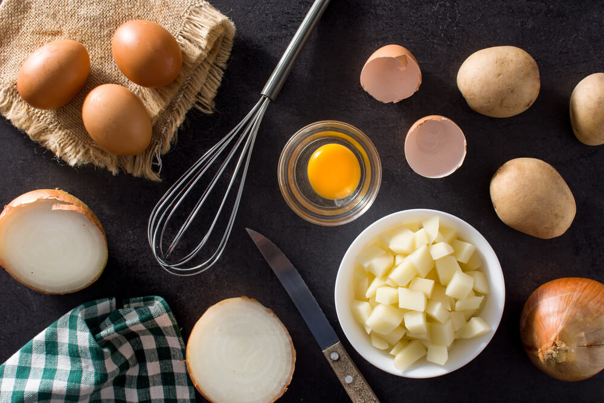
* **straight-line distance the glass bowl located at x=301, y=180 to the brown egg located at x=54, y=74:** 19.7 centimetres
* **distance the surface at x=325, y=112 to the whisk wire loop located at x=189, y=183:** 12.6 centimetres
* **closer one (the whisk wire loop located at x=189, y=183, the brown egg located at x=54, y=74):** the brown egg
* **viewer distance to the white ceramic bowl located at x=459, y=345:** 36.5 centimetres
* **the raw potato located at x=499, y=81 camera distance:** 35.4 centimetres
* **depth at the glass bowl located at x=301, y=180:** 40.5 centimetres
